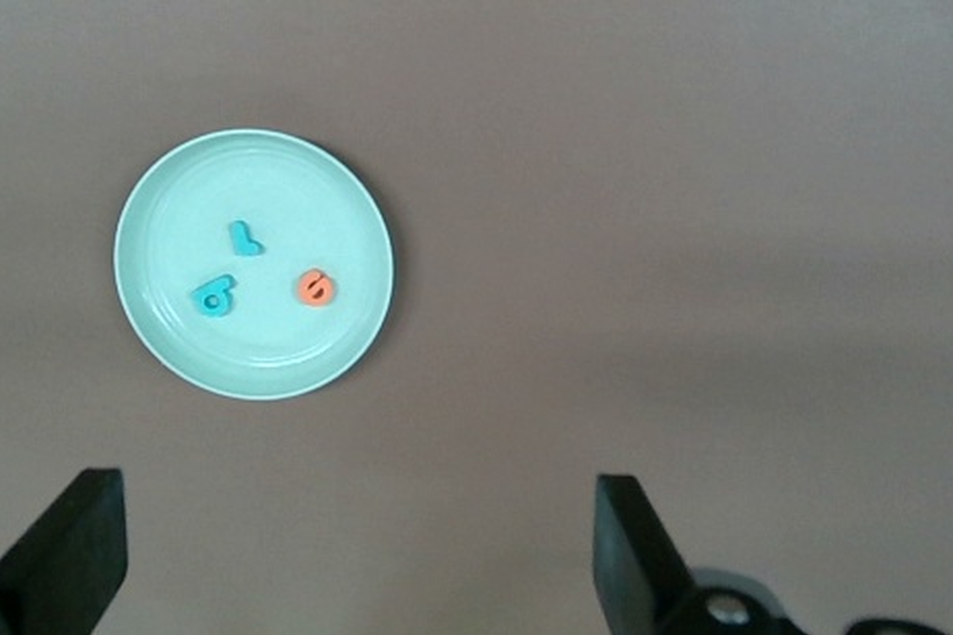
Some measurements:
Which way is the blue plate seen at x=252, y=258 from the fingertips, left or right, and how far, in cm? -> left by 10.7 cm
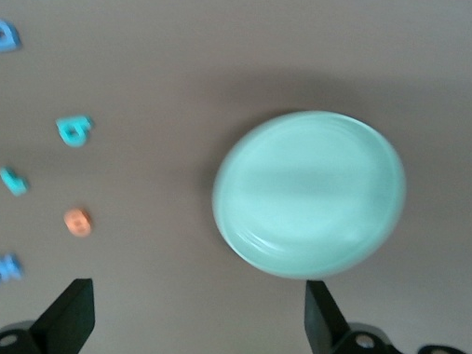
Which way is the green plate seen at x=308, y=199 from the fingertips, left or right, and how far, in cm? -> right by 10.5 cm
